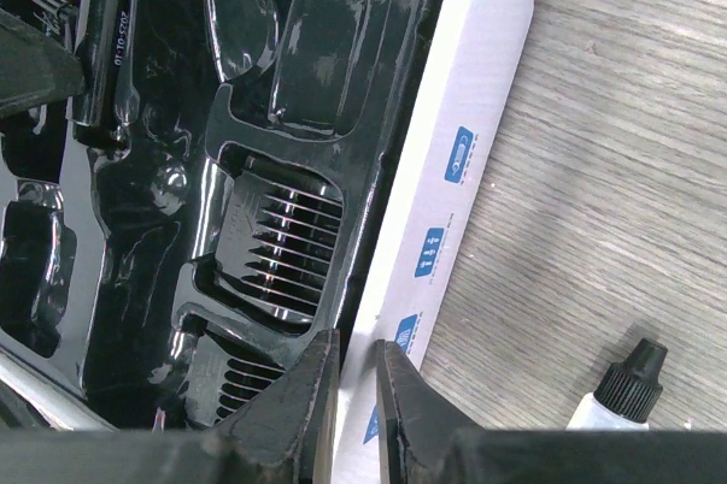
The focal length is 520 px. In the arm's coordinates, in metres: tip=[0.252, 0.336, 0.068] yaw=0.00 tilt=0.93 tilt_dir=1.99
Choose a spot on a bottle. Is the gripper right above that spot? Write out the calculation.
Bottle: pixel (614, 408)
Spot straight below the gripper: (359, 349)
Offset right in the image ≈ 0.065 m
Offset up in the image ≈ -0.018 m
Image right, in the arm's axes = (cos(yaw), sin(yaw)) = (cos(0.00), sin(0.00)) = (1.000, 0.000)
Image up, in the arm's axes = (-sin(yaw), cos(yaw)) = (0.000, 1.000)
Move = offset right × image right + offset up × image up = 0.065 × (1.000, 0.000) + (-0.018) × (0.000, 1.000) = (0.065, -0.018) m
Goal = tip + move = (0.252, 0.336) + (0.065, -0.018) = (0.317, 0.318) m
Length of the move = √(0.065² + (-0.018)²) = 0.067 m
Lined up (within 0.02 m)? 0.067 ≥ 0.02, so no
